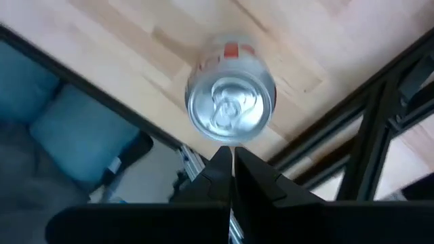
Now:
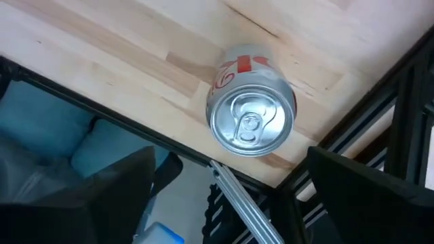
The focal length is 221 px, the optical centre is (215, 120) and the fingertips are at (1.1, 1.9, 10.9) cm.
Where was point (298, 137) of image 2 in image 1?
[270, 134]
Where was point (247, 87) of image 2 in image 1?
[232, 73]
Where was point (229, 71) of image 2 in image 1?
[215, 55]
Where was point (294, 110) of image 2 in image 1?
[273, 103]
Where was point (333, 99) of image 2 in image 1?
[309, 102]
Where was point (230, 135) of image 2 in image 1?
[206, 119]
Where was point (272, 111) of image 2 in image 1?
[251, 101]
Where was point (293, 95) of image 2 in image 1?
[275, 89]
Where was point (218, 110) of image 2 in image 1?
[198, 92]
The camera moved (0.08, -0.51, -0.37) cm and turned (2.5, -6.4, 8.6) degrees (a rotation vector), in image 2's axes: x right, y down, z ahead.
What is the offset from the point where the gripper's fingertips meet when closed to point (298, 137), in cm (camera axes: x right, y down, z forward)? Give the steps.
Match in image 1: (270, 134)
Lens distortion: small
Without the rotation = (270, 134) rotated by (-2.5, 6.4, -8.6) degrees = (299, 134)
Disparity in y = 134 - 137 = -3 px, too small to triangulate
Depth ≈ 29.4 cm
Right of the camera ≈ 11.1 cm
Down from the camera ≈ 2.4 cm
Offset = (right, down, depth) - fingertips = (11.1, 2.4, 29.4) - (1.1, 1.9, 10.9) = (10.0, 0.5, 18.5) cm
Is that point where the fingertips would close? no
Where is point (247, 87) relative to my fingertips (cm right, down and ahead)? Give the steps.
Match in image 1: (232, 73)
Lens distortion: small
Without the rotation = (232, 73) rotated by (-2.5, 6.4, -8.6) degrees = (250, 79)
Disparity in y = 79 - 87 = -8 px, too small to triangulate
Depth ≈ 14.5 cm
Right of the camera = (x - centre x) · depth / focal length = (247 - 215) · 14.5 / 221 = 2.1 cm
Down from the camera = (y - centre y) · depth / focal length = (87 - 120) · 14.5 / 221 = -2.2 cm
Offset = (right, down, depth) - fingertips = (2.1, -2.2, 14.5) - (1.1, 1.9, 10.9) = (1.0, -4.1, 3.6) cm
Is that point where the fingertips would close? no
